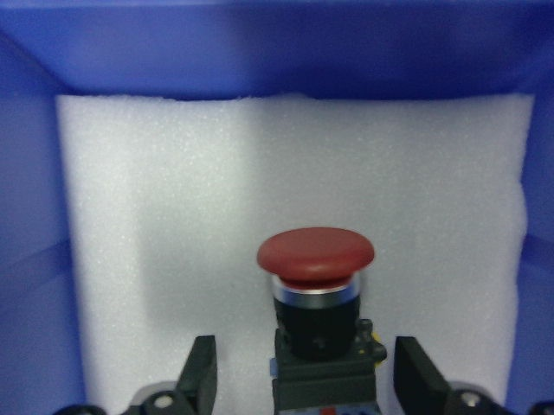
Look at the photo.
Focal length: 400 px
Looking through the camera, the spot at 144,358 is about 16.1 cm away.
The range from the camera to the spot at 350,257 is 12.2 cm.
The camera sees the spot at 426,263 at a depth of 15.5 cm.
